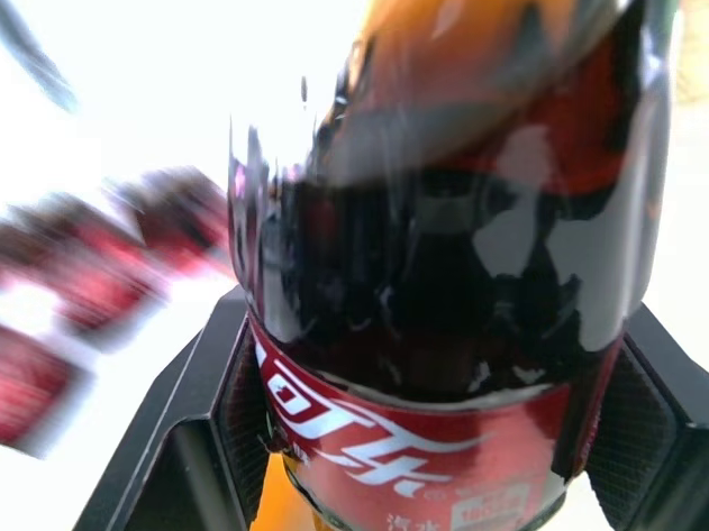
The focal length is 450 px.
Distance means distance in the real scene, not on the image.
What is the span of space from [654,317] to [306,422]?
0.187 feet

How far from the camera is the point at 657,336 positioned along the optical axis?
6.7cm

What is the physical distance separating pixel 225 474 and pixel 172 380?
1.5 centimetres

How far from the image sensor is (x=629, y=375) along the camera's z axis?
64 mm

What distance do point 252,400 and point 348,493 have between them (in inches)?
0.77

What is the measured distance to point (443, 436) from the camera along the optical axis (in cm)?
5.6

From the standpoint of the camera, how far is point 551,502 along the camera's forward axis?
68 mm

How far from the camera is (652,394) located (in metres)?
0.061

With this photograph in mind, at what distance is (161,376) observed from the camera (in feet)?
0.205

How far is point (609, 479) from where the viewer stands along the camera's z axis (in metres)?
0.067

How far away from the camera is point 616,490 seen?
0.066m

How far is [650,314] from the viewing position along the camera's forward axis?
7.1cm

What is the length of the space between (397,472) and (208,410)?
0.026 m

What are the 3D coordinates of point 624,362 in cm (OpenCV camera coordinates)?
(4.0, 1.4, 6.5)

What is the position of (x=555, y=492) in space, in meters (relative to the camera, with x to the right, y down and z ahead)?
(0.031, 0.035, 0.068)

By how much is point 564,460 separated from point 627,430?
10 millimetres

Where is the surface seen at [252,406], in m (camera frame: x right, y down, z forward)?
(-0.016, 0.022, 0.067)
